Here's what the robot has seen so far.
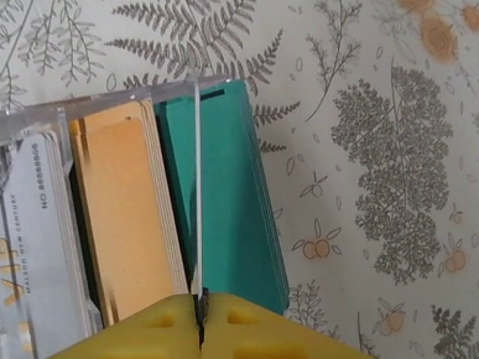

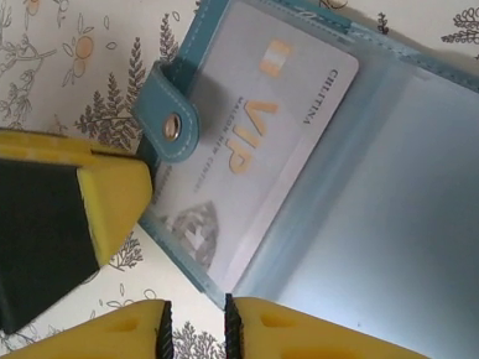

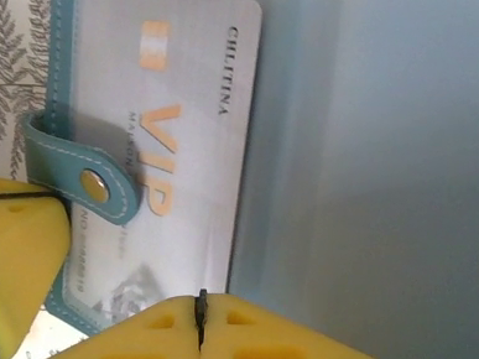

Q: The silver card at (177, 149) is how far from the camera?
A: 4.2 in
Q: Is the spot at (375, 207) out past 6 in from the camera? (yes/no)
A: no
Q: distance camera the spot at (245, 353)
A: 2.9 in
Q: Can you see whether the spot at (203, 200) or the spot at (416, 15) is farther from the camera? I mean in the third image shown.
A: the spot at (203, 200)
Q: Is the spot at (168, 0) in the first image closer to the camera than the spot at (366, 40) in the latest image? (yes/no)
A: no
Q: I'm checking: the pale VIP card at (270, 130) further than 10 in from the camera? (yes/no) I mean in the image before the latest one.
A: no
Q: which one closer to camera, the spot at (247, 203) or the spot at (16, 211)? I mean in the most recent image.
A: the spot at (247, 203)
